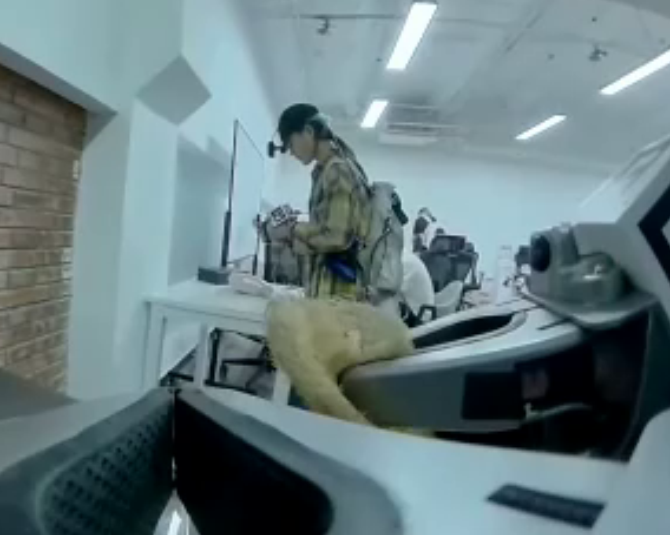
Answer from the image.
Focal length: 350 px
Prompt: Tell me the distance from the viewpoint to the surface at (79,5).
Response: 64.3 centimetres

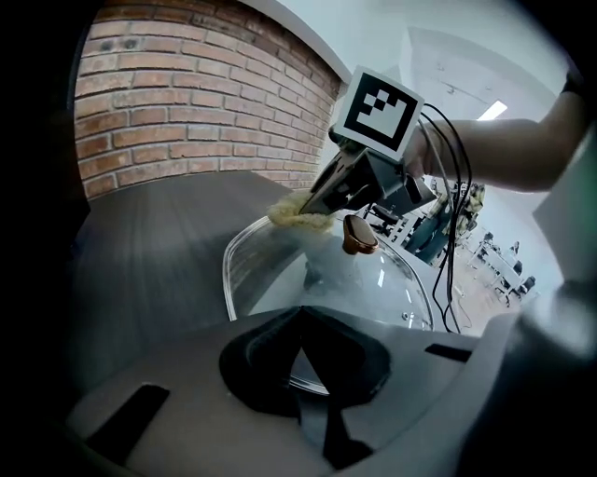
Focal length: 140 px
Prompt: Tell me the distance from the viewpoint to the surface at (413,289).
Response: 18.3 centimetres

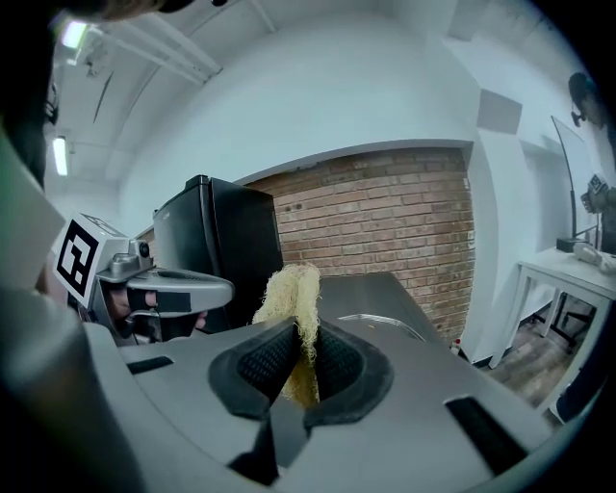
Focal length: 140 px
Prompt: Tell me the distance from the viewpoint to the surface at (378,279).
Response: 68.2 centimetres

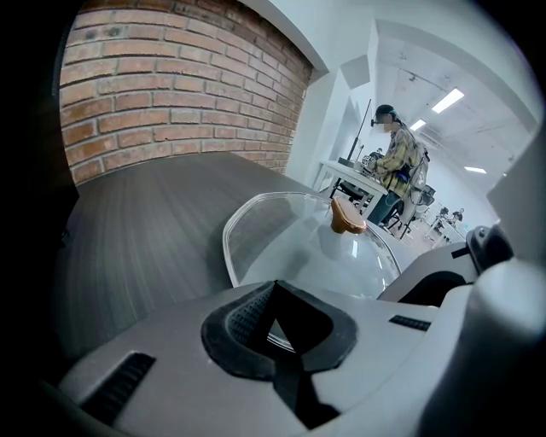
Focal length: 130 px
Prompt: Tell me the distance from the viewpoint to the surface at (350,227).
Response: 13.4 centimetres

